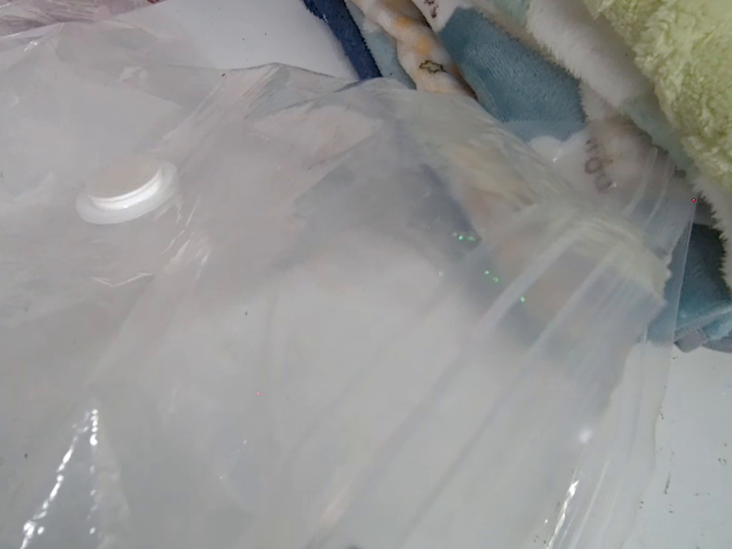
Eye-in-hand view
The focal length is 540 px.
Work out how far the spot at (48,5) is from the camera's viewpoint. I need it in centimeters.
Roughly 45.7 centimeters
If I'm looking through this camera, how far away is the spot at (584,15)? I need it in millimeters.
Roughly 264 millimeters
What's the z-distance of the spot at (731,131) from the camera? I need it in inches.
Roughly 9.1 inches
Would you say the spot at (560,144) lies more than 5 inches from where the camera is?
Yes
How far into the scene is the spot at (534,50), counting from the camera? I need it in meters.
Roughly 0.294 meters
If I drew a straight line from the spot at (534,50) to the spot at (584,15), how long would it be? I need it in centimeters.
Roughly 3.3 centimeters
